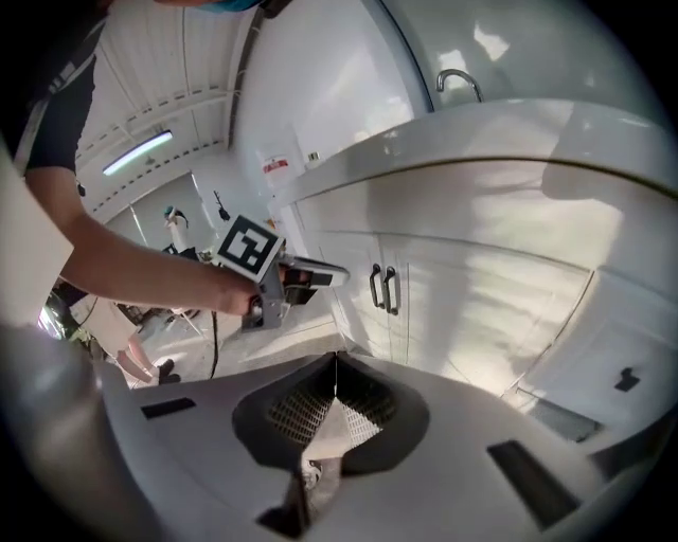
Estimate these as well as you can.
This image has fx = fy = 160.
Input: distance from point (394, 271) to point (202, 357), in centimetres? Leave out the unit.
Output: 157.7
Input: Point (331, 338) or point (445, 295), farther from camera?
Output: point (331, 338)
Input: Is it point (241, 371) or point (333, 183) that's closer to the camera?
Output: point (333, 183)
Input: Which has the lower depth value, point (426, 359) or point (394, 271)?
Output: point (394, 271)
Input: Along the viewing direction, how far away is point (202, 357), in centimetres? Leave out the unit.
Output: 100.1
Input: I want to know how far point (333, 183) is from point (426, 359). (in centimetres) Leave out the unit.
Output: 44.1
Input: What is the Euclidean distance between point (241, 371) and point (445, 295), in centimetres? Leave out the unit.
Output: 116.0
